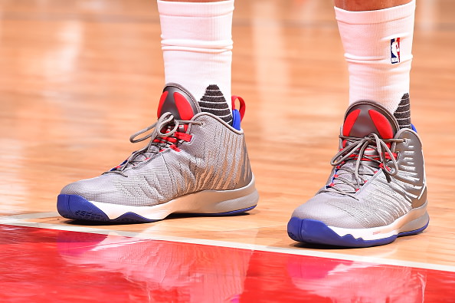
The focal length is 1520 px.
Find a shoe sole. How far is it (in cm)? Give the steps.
Location: (161, 210)
Endpoints: (58, 212), (257, 199)
Size in the image = √((257 − 58)² + (212 − 199)²) = 199 px
Real size ≈ 31.4 cm
Distance from the camera = focal length × real size / size in the image = 1520 × 31.4 / 199 = 239.8 cm
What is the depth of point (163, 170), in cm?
237.8
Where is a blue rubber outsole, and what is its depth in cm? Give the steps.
Location: (98, 215)
Endpoints: (57, 209), (253, 208)
Size in the image = √((253 − 57)² + (209 − 208)²) = 196 px
Real size ≈ 29.8 cm
Distance from the camera = focal length × real size / size in the image = 1520 × 29.8 / 196 = 231.1 cm
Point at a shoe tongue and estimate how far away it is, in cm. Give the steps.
Location: (369, 120)
Endpoints: (345, 117), (397, 124)
Size in the image = √((397 − 345)² + (124 − 117)²) = 52 px
Real size ≈ 8.0 cm
Distance from the camera = focal length × real size / size in the image = 1520 × 8.0 / 52 = 233.8 cm
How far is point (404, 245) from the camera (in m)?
2.246
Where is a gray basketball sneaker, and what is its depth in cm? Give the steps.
Location: (173, 166)
Endpoints: (66, 217), (242, 134)
Size in the image = √((242 − 66)² + (217 − 134)²) = 195 px
Real size ≈ 30.8 cm
Distance from the camera = focal length × real size / size in the image = 1520 × 30.8 / 195 = 240.1 cm
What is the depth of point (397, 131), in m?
2.296
